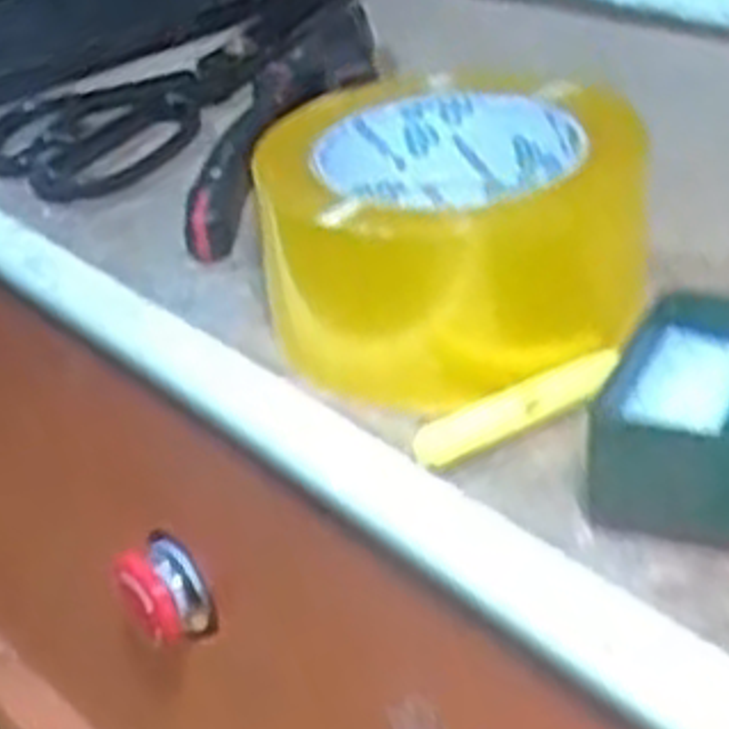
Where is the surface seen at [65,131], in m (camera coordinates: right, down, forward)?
(-0.120, -0.094, 0.620)

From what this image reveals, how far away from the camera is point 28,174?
1.982 ft

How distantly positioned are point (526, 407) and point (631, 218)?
6.0cm

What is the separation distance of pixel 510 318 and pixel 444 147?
0.089 meters

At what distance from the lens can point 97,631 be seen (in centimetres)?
61.4

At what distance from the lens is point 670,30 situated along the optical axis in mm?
695

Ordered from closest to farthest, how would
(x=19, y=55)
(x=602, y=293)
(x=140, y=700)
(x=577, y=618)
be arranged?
(x=577, y=618) < (x=602, y=293) < (x=140, y=700) < (x=19, y=55)

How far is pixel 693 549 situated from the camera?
1.244 ft

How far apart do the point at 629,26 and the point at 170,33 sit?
205 millimetres

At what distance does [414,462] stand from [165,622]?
0.526 feet

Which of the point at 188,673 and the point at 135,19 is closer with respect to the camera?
the point at 188,673

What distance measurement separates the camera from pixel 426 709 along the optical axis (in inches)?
17.71

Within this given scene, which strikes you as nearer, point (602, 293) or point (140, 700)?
point (602, 293)

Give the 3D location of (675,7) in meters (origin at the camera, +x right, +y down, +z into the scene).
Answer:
(0.133, -0.153, 0.690)

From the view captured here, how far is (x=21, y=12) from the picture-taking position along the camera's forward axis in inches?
29.29

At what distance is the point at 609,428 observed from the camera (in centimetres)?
38.0

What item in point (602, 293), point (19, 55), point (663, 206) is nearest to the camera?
point (602, 293)

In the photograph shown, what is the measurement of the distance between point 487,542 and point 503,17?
1.247 ft

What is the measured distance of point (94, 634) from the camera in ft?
2.024

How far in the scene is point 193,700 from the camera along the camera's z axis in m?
0.618

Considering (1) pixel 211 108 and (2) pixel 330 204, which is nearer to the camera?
(2) pixel 330 204

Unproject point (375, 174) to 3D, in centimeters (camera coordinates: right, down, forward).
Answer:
(0.3, -6.1, 50.4)

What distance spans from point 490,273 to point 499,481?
6.0 cm
